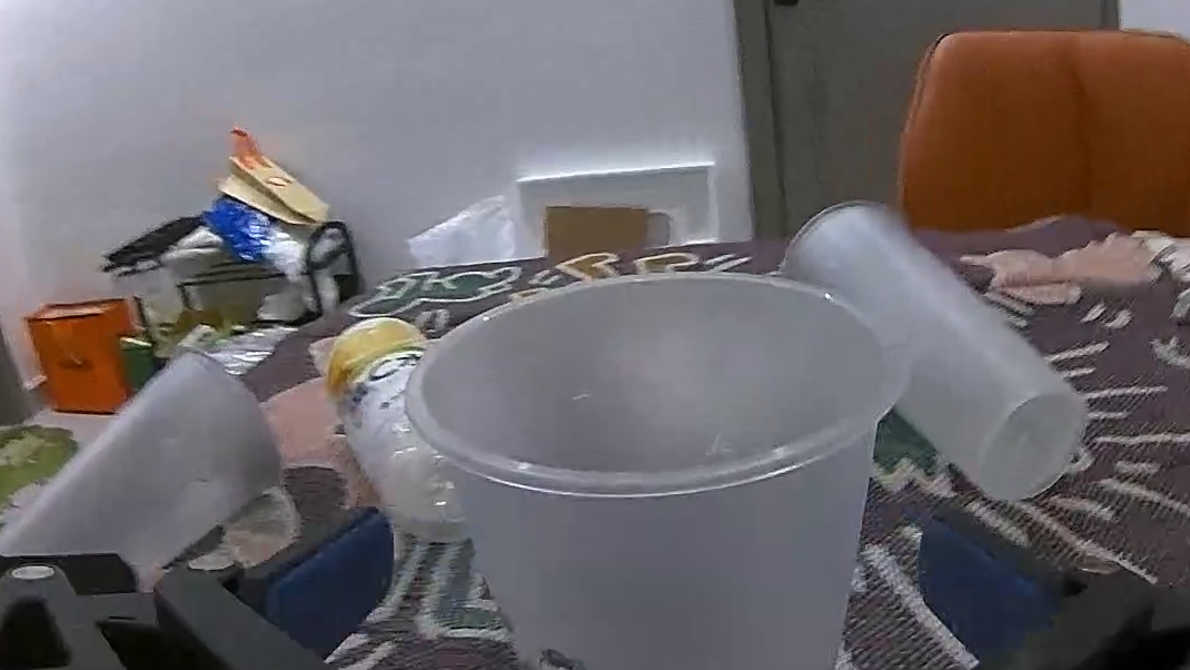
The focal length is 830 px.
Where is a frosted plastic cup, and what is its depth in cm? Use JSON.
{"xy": [658, 446], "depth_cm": 17.1}
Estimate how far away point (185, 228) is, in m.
1.922
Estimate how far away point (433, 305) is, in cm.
59.9
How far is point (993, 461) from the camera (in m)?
0.302
